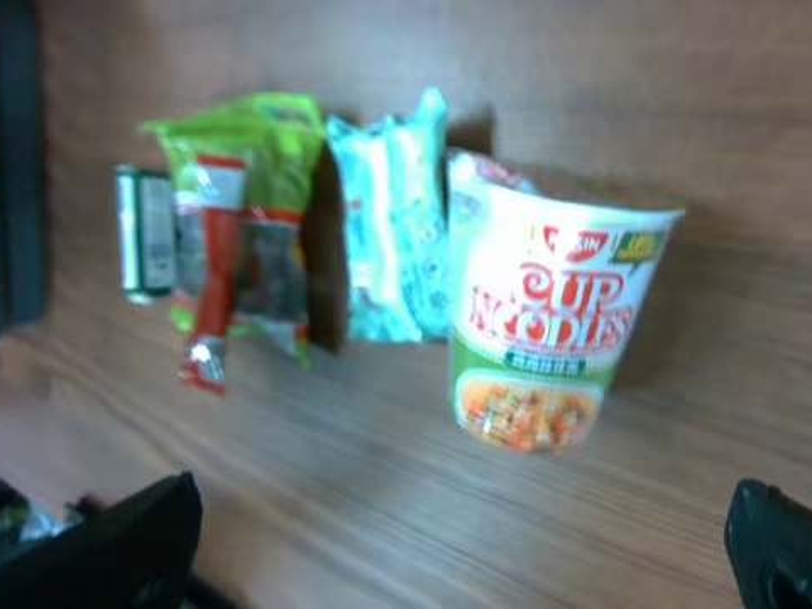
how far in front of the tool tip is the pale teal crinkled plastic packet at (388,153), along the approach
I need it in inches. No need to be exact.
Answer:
9
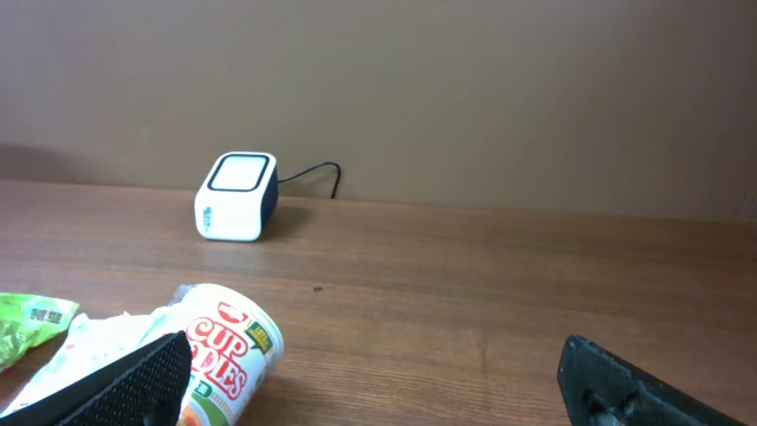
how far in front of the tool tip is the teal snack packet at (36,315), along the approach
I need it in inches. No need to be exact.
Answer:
8
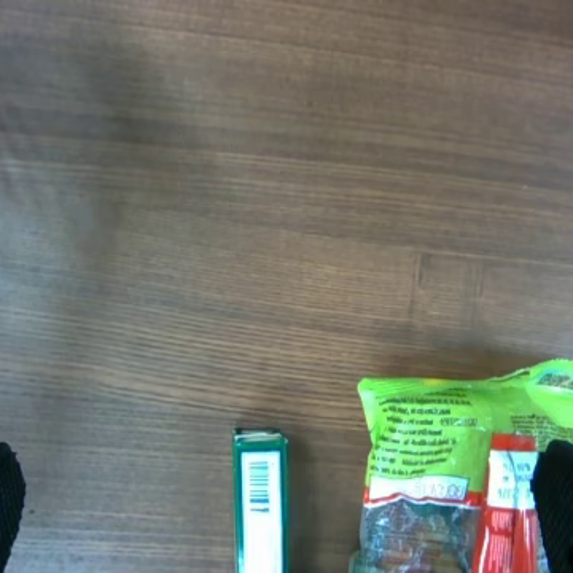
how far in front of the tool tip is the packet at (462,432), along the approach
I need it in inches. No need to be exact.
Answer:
5
